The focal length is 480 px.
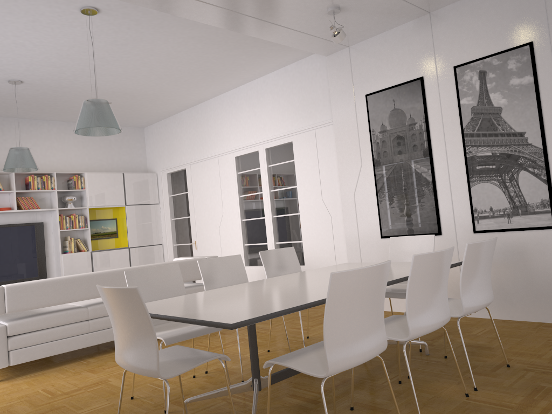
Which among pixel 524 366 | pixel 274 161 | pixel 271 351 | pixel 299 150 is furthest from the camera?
pixel 274 161

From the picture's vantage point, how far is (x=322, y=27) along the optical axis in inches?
212

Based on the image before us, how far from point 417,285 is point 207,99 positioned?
21.6 ft

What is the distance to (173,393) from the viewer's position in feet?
11.6

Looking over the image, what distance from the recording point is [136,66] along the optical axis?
6510 millimetres

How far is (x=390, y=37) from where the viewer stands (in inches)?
222

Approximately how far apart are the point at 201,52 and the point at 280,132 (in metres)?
1.71

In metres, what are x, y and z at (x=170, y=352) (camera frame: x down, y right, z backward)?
(0.91, -0.62, -2.81)

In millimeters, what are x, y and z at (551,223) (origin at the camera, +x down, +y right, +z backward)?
(246, 2560, -4438)

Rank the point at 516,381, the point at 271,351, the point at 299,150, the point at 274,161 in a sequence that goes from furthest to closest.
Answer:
the point at 274,161 > the point at 299,150 > the point at 271,351 > the point at 516,381

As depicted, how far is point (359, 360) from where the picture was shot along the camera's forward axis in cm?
226

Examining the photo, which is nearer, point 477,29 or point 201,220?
point 477,29

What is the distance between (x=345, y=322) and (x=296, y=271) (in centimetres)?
254

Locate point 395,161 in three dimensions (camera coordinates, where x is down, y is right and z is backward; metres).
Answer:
(-0.41, 1.40, -5.62)

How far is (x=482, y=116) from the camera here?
4.87 m

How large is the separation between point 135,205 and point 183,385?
6284 millimetres

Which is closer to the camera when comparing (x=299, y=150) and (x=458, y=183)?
(x=458, y=183)

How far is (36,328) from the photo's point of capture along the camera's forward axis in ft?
14.8

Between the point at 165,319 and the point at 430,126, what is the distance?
12.5ft

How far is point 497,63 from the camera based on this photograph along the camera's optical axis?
474 cm

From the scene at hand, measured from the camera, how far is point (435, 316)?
2.78 metres

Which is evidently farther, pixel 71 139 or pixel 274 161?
pixel 71 139

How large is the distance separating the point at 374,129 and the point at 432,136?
765 millimetres
